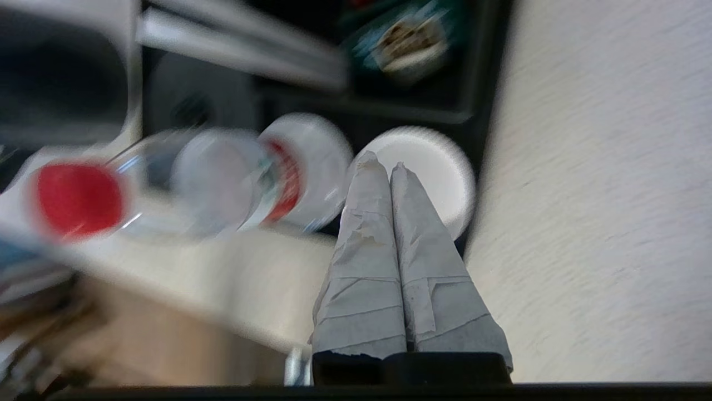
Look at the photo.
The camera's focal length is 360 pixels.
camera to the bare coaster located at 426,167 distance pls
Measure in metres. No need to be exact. 0.29
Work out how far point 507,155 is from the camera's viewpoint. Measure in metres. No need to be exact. 0.27
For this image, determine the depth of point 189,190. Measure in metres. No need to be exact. 0.21
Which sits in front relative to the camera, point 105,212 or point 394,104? point 105,212
